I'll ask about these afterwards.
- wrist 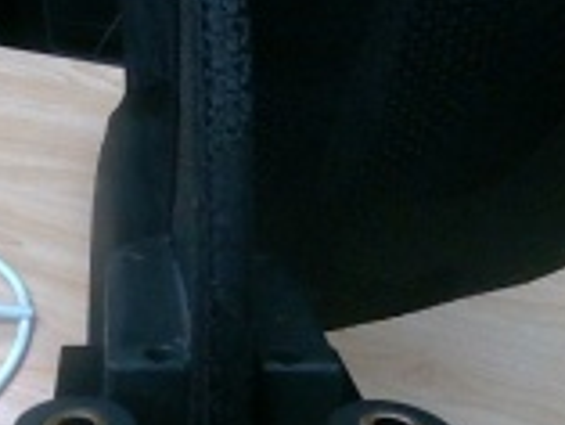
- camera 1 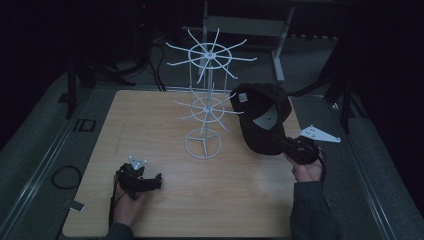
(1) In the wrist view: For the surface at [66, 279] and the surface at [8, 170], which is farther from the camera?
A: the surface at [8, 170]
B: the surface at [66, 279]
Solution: A
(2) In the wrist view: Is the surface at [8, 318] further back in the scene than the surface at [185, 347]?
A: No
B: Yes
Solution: B
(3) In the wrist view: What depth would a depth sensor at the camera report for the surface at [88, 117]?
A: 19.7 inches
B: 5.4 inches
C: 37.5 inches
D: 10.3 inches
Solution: A
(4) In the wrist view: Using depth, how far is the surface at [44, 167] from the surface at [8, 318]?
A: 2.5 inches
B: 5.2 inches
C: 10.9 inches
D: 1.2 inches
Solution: B
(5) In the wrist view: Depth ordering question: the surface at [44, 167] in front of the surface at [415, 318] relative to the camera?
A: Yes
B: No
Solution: B
